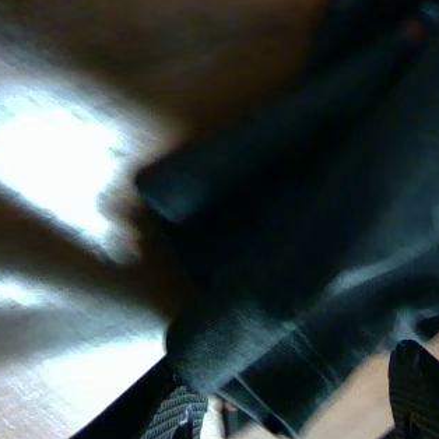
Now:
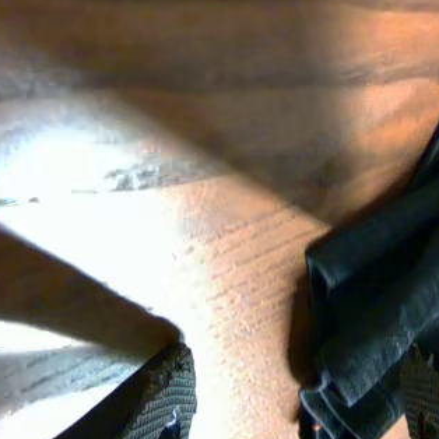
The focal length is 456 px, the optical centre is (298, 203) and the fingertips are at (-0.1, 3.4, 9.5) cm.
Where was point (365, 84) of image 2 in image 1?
out of view
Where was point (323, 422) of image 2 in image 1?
[238, 403]
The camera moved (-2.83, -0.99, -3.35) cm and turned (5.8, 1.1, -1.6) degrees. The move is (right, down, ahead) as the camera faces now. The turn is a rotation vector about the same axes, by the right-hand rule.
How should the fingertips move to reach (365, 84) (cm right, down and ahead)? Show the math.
Match in image 1: out of view, so can't triangulate
Estimated depth ≈ 8.3 cm
Right of the camera = (x − centre x) × depth ÷ focal length = (365 − 298) × 8.3 ÷ 456 = 1.2 cm
Down from the camera = (y − centre y) × depth ÷ focal length = (84 − 203) × 8.3 ÷ 456 = -2.2 cm
Offset = (right, down, depth) − fingertips = (1.2, -2.2, 8.3) − (-0.1, 3.4, 9.5) = (1.3, -5.6, -1.2) cm
Between the fingers? no
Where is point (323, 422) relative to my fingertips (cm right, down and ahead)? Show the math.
Match in image 1: (238, 403)
Lens distortion: small
Without the rotation = (238, 403) rotated by (-5.8, -1.1, 1.6) degrees = (219, 459)
Parallax in x = 219 − 323 = -104 px
Pixels from centre = 219 − 298 = -79 px
Depth = (focal length × move right − pixels from centre × move ahead) ÷ parallax = (456 × (-2.83) − (-79) × (-3.35)) ÷ (-104) = (-1290.48 − 264.65) ÷ (-104) = -1555.13 ÷ (-104) = 15.0 cm
Right of the camera = (x − centre x) × depth ÷ focal length = (323 − 298) × 15.0 ÷ 456 = 0.8 cm
Down from the camera = (y − centre y) × depth ÷ focal length = (422 − 203) × 15.0 ÷ 456 = 7.2 cm
Offset = (right, down, depth) − fingertips = (0.8, 7.2, 15.0) − (-0.1, 3.4, 9.5) = (0.9, 3.8, 5.5) cm
Between the fingers? no
